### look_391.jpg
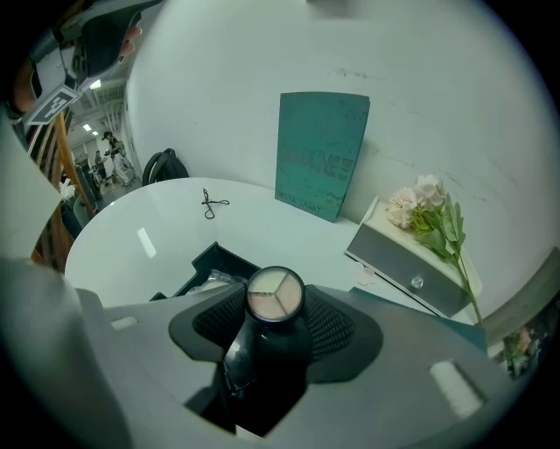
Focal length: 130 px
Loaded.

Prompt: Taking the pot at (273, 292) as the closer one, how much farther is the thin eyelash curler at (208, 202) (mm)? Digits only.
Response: 236

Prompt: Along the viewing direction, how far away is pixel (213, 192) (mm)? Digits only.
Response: 385

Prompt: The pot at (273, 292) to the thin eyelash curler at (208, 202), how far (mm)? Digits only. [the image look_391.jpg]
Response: 318

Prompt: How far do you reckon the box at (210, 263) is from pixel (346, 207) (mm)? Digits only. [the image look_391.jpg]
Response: 317

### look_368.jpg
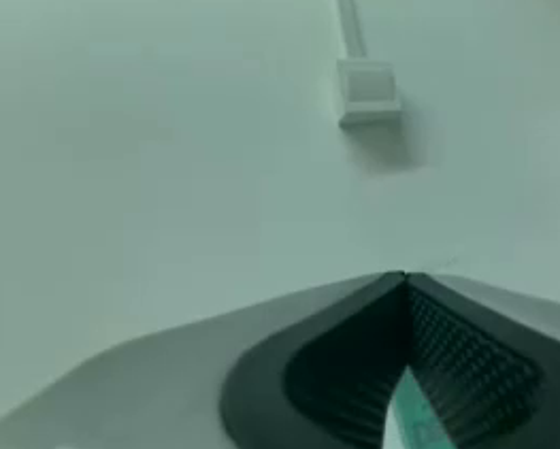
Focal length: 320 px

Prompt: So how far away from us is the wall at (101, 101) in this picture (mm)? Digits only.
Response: 406

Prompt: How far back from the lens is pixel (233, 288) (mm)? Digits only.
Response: 409

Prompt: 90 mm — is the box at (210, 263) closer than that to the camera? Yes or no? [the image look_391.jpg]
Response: no

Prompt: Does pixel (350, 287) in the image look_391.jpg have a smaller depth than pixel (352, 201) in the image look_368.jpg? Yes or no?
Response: yes

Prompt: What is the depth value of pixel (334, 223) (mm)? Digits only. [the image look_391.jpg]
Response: 297

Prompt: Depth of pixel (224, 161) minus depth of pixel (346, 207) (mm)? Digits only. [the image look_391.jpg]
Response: 148

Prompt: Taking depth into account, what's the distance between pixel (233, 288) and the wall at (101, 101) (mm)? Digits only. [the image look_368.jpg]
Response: 284

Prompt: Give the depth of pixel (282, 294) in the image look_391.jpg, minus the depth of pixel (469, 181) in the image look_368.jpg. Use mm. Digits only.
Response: -347

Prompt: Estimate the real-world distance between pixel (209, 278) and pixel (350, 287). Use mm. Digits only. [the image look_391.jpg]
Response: 204

